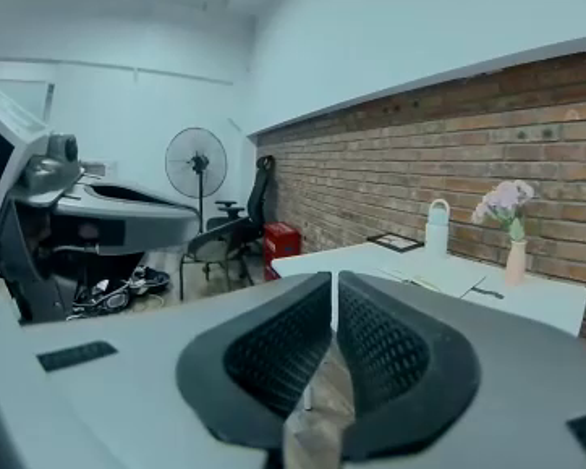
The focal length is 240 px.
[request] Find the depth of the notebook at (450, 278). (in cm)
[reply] 67.8
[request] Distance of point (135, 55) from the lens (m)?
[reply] 2.275
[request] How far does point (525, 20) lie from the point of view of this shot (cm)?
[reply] 30.0
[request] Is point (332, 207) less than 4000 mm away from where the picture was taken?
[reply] Yes.
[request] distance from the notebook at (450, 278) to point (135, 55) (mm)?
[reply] 3683
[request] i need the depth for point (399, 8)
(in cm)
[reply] 66.0
